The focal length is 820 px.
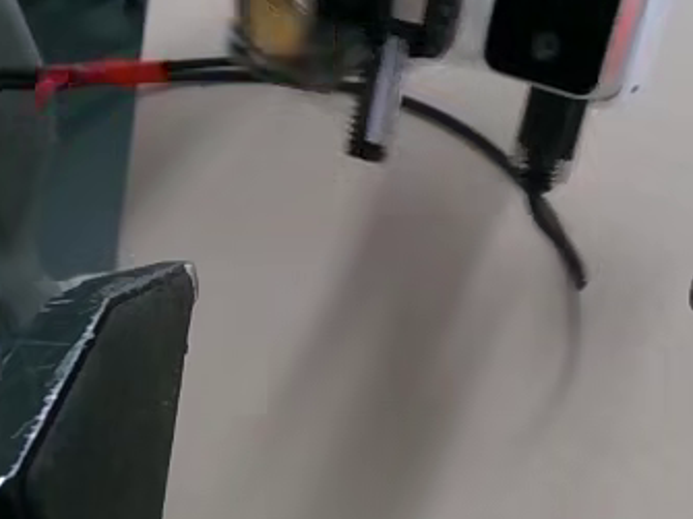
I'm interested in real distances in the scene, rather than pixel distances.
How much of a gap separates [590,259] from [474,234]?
48 millimetres

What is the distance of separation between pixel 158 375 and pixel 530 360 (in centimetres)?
22.9

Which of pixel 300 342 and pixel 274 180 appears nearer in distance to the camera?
pixel 300 342

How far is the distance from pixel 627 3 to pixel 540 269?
0.14m

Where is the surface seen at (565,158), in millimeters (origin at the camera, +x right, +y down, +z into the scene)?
(65, -31, 241)

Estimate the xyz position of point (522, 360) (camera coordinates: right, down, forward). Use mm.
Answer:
(64, 37, 298)

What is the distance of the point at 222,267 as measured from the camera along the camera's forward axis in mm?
334

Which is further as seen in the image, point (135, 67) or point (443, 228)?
point (135, 67)

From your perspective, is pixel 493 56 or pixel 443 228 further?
pixel 443 228

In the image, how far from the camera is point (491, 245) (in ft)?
1.10

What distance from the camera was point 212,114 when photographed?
39.9 centimetres

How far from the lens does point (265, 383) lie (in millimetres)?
296

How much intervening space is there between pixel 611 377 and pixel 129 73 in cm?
26.9

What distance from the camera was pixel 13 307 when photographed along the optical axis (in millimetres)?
821

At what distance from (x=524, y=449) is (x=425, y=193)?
0.13 metres

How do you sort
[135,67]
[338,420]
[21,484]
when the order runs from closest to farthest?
[21,484], [338,420], [135,67]

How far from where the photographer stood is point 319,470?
0.27 metres

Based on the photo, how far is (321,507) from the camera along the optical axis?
0.869ft

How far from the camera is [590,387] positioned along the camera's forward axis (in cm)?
28.9

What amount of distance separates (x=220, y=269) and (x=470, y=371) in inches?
4.28

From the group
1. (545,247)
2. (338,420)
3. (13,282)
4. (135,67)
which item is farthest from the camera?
(13,282)

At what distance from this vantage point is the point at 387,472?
0.891 feet

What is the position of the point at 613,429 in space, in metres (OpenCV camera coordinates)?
(0.092, 0.058, 0.278)
